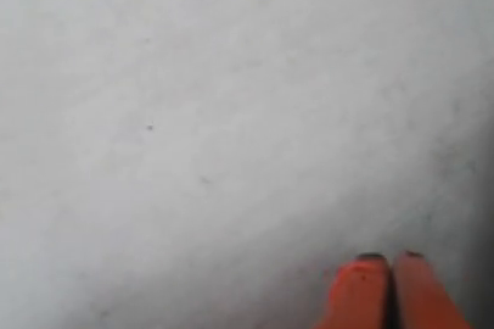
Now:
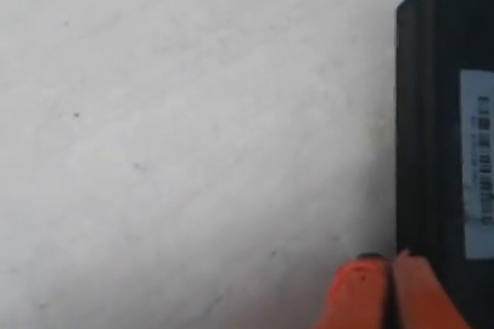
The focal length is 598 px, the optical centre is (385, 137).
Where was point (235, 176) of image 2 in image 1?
[295, 195]
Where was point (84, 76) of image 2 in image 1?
[160, 90]
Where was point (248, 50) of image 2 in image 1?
[315, 73]
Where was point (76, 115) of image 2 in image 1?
[149, 127]
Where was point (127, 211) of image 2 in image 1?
[190, 224]
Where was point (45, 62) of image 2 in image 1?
[125, 75]
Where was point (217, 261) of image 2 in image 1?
[272, 279]
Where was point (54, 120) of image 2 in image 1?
[129, 131]
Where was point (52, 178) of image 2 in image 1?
[124, 187]
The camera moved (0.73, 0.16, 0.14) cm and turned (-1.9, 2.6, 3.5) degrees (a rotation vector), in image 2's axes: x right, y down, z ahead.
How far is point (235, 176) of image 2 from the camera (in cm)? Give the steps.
Match in image 1: (295, 195)
Lens distortion: small
Without the rotation = (295, 195) rotated by (1.9, -2.6, -3.5) degrees = (270, 182)
Disparity in x = 270 - 235 = 35 px
Pixels from centre = 270 - 385 = -115 px
Depth = (focal length · move right - pixels from centre · move ahead) / disparity = (598 · 0.73 - (-115) · 0.14) / 35 = (436.54 - (-16.1)) / 35 = 452.64 / 35 = 12.9 cm
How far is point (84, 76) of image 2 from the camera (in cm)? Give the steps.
Match in image 1: (160, 90)
Lens distortion: small
Without the rotation = (160, 90) rotated by (1.9, -2.6, -3.5) degrees = (125, 84)
Disparity in x = 125 - 84 = 41 px
Pixels from centre = 125 - 385 = -260 px
Depth = (focal length · move right - pixels from centre · move ahead) / disparity = (598 · 0.73 - (-260) · 0.14) / 41 = (436.54 - (-36.4)) / 41 = 472.94 / 41 = 11.5 cm
